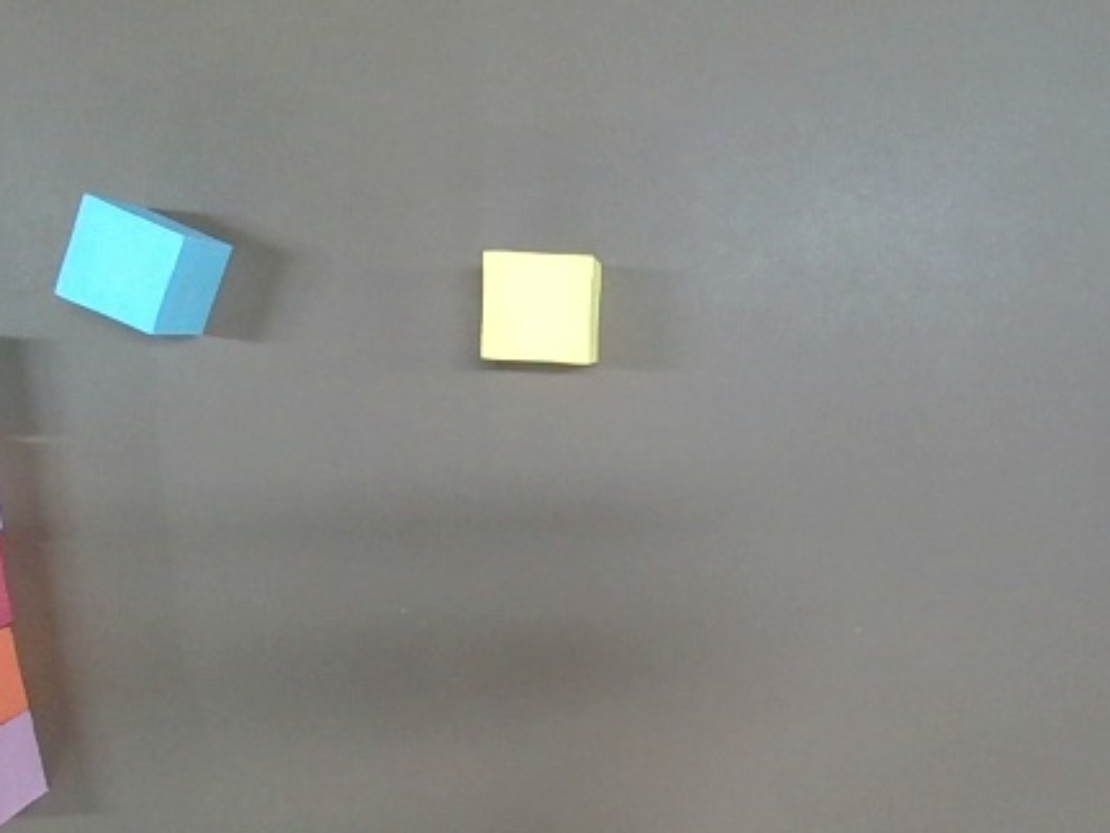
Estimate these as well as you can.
how wide would u say the yellow block at x=538, y=294 is 6.4 centimetres
Distance, the blue block at x=142, y=268 to the yellow block at x=538, y=294? 22.3 centimetres
